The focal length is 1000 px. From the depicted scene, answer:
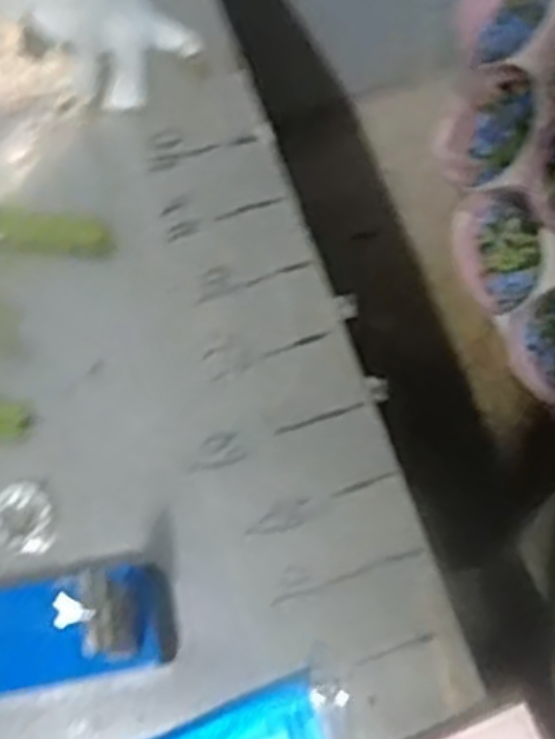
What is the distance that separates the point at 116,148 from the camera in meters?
0.667

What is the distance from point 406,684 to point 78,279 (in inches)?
12.45

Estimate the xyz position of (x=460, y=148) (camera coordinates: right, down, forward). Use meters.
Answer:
(0.179, -0.217, 0.982)

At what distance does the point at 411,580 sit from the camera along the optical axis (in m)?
0.588

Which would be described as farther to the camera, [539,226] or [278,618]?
[539,226]

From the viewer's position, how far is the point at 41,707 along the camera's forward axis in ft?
1.860

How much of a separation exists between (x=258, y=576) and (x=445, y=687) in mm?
127

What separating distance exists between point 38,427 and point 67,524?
6.2cm

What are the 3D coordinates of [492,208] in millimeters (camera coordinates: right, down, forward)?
(205, -154, 948)

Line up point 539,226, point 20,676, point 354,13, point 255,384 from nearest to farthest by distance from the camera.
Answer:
1. point 20,676
2. point 255,384
3. point 539,226
4. point 354,13

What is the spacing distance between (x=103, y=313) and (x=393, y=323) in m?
0.818

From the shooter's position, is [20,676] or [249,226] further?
[249,226]

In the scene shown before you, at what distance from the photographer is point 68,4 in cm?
68.2

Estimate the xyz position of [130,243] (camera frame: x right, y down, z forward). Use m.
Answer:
(-0.093, -0.080, 0.649)

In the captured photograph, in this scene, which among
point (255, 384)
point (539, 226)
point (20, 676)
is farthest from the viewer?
point (539, 226)

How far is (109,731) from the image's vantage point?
0.565 meters

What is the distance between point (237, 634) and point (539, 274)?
1.624ft

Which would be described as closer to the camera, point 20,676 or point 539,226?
point 20,676

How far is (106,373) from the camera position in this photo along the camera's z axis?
620 millimetres

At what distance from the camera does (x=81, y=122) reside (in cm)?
66.7

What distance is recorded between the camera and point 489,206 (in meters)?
0.949

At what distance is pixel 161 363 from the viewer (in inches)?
24.54

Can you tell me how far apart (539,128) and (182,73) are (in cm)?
37.6
